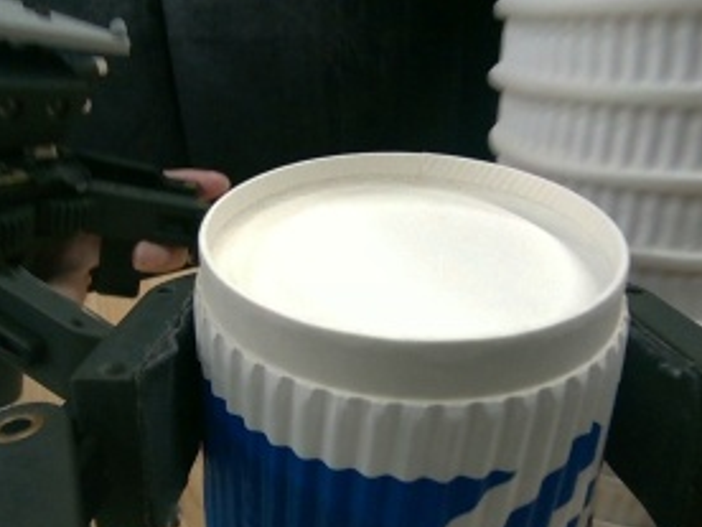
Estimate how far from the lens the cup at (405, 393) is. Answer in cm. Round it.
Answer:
Its depth is about 6 cm.
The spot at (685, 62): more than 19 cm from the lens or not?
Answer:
No
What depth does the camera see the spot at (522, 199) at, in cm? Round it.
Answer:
It's 9 cm away.
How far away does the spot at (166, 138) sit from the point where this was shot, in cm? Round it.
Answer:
I'd say 117 cm.
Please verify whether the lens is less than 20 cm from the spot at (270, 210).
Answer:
Yes
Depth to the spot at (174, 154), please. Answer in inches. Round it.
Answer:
Estimated at 47 in.
